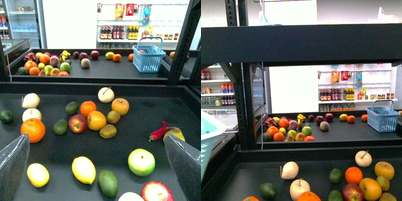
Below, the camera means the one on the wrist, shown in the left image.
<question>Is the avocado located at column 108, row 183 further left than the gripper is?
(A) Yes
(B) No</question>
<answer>B</answer>
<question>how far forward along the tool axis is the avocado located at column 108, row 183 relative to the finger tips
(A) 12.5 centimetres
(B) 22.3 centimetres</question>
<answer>B</answer>
